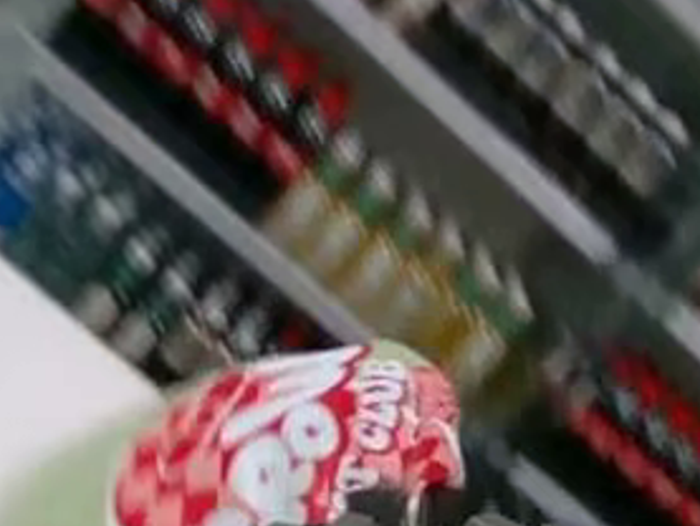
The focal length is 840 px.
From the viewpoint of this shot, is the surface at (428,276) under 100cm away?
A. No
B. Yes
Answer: A
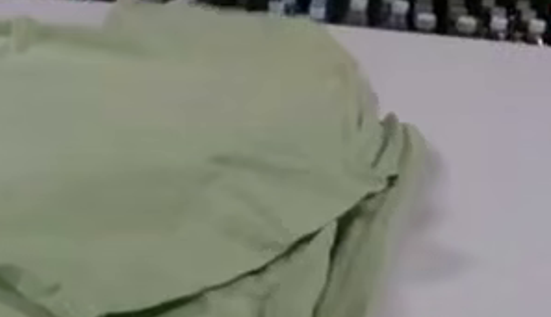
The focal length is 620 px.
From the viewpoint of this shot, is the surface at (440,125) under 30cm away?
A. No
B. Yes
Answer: A
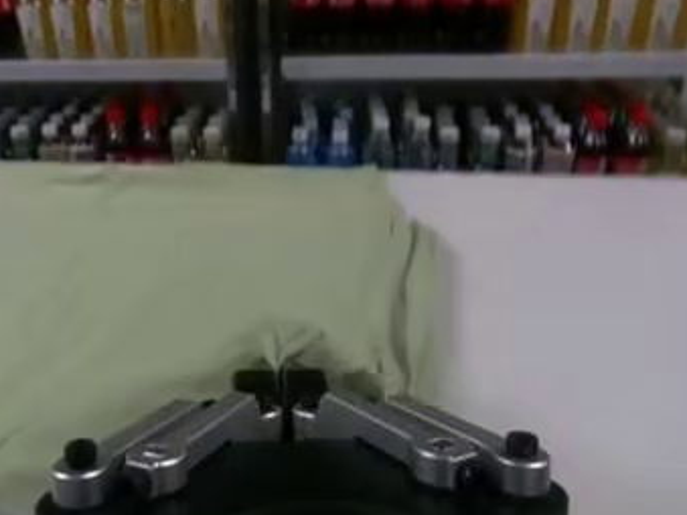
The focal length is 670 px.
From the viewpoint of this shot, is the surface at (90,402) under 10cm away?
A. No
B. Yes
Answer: A
